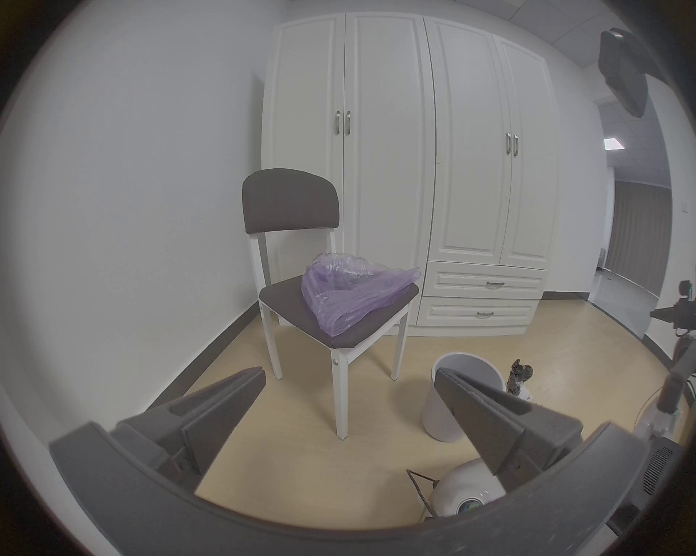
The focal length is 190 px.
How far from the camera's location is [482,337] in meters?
0.947

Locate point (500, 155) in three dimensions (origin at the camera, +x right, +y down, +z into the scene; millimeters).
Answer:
(700, -568, 614)

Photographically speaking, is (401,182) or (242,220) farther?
(242,220)

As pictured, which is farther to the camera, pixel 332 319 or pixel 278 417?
pixel 278 417

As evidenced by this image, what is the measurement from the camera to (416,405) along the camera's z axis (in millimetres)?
600

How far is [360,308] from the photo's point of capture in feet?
1.208

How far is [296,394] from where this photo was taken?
650 mm

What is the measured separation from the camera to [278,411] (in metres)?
0.573

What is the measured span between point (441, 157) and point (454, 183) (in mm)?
129

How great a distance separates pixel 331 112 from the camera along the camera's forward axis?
65.0cm

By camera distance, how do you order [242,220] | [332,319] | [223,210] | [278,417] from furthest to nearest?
[242,220], [223,210], [278,417], [332,319]

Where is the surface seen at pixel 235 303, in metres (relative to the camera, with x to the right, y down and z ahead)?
(-0.646, 0.142, 0.976)

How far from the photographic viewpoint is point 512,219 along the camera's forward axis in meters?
0.709

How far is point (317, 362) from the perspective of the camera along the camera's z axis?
2.698ft

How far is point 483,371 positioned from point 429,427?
0.254m

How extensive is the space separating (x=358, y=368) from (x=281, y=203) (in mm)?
730

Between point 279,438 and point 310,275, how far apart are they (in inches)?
21.53

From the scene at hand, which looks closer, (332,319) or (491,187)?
(332,319)

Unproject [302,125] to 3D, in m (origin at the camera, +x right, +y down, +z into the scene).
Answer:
(-0.202, -0.683, 0.682)

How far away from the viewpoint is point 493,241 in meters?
0.762

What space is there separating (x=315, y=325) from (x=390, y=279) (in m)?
0.268

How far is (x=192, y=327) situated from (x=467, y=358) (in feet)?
3.581

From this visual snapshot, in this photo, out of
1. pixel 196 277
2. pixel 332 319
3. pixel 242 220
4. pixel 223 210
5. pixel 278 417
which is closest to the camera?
pixel 332 319
